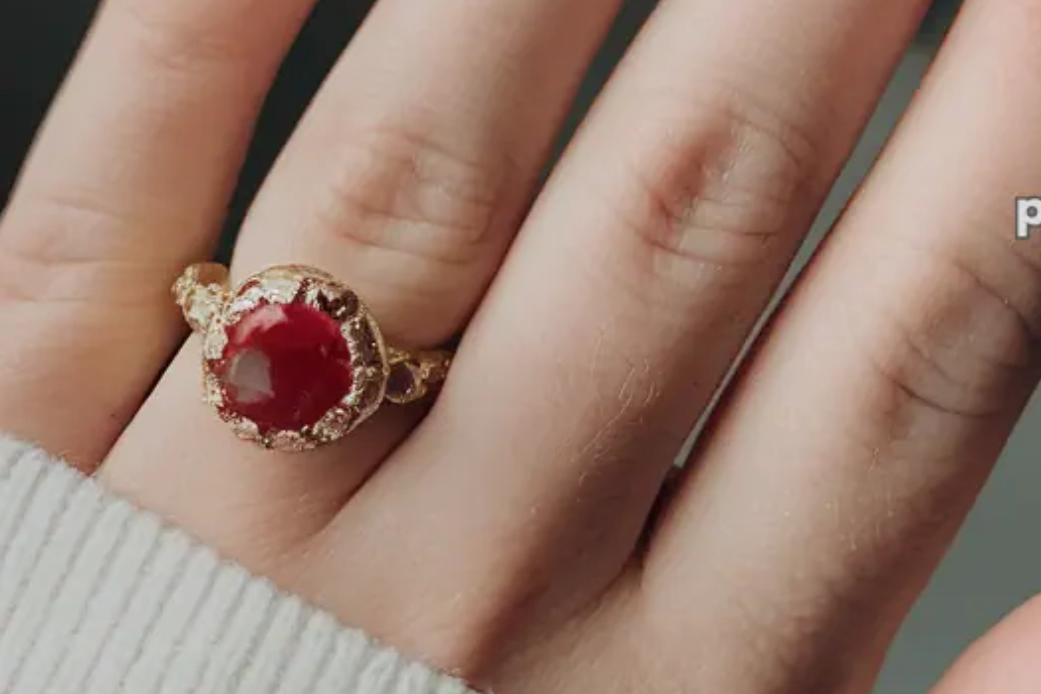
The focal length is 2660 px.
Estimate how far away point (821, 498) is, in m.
0.176
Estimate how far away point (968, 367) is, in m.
0.176
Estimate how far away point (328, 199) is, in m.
0.181
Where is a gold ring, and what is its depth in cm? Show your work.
Pixel: (298, 355)
Endpoints: (173, 294), (427, 399)
Span in pixels = sqrt((427 - 173)^2 + (399 - 294)^2) = 275 px
Real span ≈ 1.8 cm
Depth = focal length * real span / span in pixels = 2660 * 1.8 / 275 = 17.4 cm
